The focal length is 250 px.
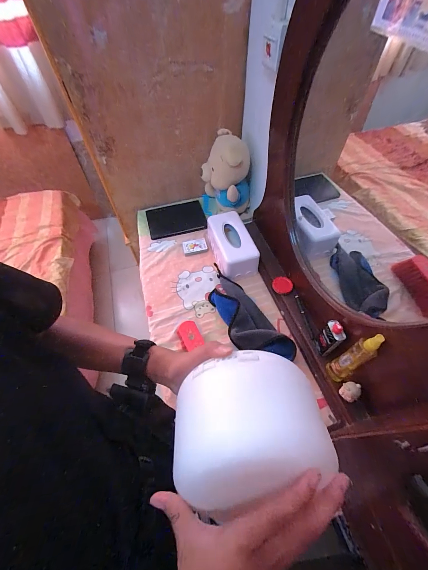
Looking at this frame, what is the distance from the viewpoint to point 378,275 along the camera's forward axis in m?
0.864

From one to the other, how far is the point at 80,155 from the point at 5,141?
0.365m

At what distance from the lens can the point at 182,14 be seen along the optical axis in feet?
1.974

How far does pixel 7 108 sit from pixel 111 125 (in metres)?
0.975

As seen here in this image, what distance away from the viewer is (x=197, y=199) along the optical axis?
1106mm

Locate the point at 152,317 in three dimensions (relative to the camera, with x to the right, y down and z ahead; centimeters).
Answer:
(-19.9, 10.5, 79.9)

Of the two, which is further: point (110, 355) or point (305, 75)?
point (305, 75)

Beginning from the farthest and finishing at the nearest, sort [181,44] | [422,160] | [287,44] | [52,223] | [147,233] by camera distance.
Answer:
[422,160] → [52,223] → [147,233] → [181,44] → [287,44]

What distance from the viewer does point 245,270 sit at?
0.839 m

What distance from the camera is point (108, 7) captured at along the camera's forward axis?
58.1 cm

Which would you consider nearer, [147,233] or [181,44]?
[181,44]

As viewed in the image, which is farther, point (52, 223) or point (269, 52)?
point (52, 223)

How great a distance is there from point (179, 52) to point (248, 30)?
204mm

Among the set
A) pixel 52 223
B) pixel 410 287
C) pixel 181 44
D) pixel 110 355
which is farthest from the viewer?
pixel 52 223

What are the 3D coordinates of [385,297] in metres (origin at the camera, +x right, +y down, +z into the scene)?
(0.539, 0.040, 0.779)

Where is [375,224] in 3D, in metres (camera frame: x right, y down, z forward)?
(0.641, -0.241, 0.987)

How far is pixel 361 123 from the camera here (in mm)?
1916

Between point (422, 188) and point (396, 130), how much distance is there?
0.545 m

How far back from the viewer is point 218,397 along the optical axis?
0.865ft

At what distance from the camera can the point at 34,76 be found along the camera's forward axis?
3.970ft

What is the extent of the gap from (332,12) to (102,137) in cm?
70.6

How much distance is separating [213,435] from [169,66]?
3.039ft

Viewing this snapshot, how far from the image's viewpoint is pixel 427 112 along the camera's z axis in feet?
6.203
